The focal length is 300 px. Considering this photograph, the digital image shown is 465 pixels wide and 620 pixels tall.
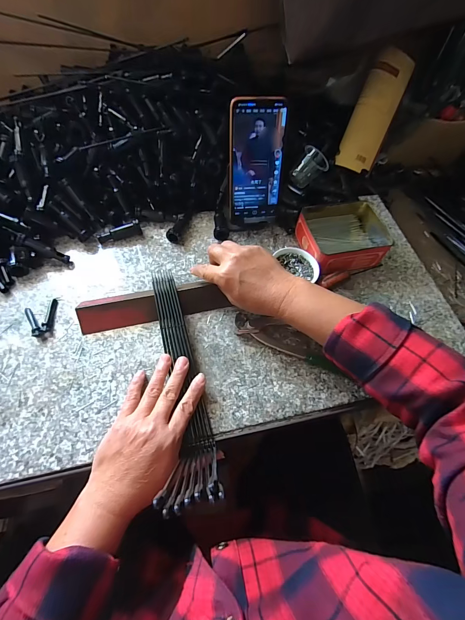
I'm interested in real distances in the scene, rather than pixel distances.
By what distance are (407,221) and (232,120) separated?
16.48 inches

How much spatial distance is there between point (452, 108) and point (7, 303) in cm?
82.9

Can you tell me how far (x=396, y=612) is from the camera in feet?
0.609

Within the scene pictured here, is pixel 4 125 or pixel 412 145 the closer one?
pixel 4 125

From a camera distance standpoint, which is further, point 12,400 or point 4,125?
point 4,125

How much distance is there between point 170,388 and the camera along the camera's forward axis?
0.341m

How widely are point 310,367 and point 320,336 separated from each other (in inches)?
3.17

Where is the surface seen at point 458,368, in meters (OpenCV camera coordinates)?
(0.204, 0.052, 0.273)

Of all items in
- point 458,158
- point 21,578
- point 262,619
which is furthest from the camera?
point 458,158

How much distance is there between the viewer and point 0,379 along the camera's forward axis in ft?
1.183

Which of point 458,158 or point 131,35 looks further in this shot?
point 458,158

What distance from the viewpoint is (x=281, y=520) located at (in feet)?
1.490

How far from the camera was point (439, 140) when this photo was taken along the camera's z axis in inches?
25.45

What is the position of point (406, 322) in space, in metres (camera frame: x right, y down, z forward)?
(0.176, 0.013, 0.307)

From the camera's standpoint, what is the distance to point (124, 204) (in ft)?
1.602

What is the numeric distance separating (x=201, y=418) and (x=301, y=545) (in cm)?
15.4

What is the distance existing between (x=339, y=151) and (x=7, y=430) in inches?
27.04

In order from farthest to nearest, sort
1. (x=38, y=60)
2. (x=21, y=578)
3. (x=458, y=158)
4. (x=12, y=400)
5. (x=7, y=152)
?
(x=458, y=158), (x=38, y=60), (x=7, y=152), (x=12, y=400), (x=21, y=578)

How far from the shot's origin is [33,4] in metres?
0.440

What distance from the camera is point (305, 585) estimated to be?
0.227 metres

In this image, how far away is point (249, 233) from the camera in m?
0.508

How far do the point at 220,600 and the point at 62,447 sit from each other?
0.695 feet

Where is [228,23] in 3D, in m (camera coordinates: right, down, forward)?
(-0.006, -0.470, 0.499)
